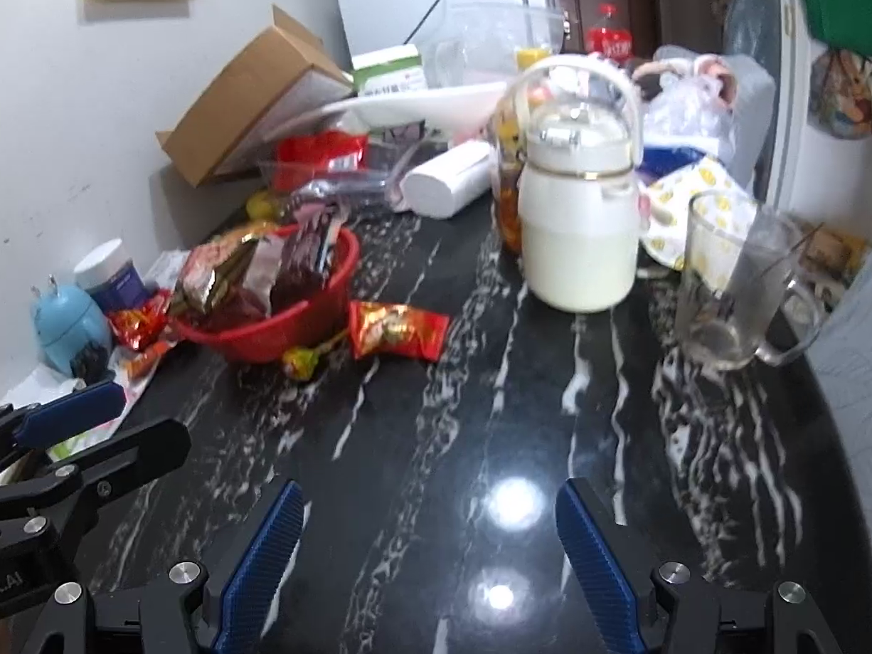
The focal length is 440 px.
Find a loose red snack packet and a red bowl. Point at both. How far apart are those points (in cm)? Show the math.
Loose red snack packet: at (395, 329), depth ≈ 33.0 cm
Red bowl: at (289, 321), depth ≈ 31.2 cm
Gap in the image plane ≈ 7.8 cm
Depth gap = 33.0 - 31.2 = 1.8 cm
Total distance = √(gap in the image plane² + depth gap²) = √(7.8² + 1.8²) = 8.0 cm
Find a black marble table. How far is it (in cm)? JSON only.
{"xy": [475, 413], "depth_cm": 28.9}
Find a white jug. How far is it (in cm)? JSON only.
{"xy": [581, 237], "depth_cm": 28.7}
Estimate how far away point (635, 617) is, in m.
0.064
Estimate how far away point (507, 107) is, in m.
0.336
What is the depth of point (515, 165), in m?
0.353
